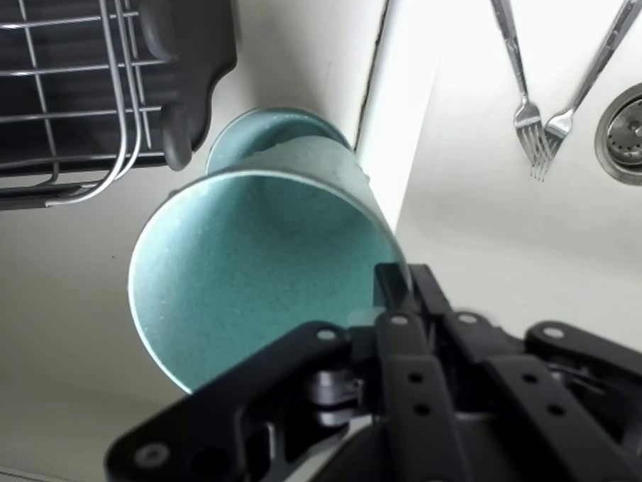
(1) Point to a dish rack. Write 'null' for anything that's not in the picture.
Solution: (207, 29)
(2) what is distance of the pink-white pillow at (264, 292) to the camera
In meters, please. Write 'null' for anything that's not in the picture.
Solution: null
